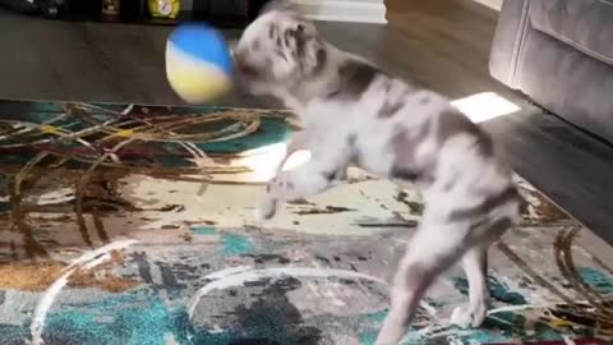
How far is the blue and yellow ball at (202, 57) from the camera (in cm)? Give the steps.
Edge pixels: (198, 22), (198, 103)
Actual size ≈ 9.2 cm
Apparent size = 103 − 22 = 81 px
Focal length ≈ 950 px
Depth = focal length × actual size ÷ apparent size = 950 × 9.2 ÷ 81 = 107.9 cm
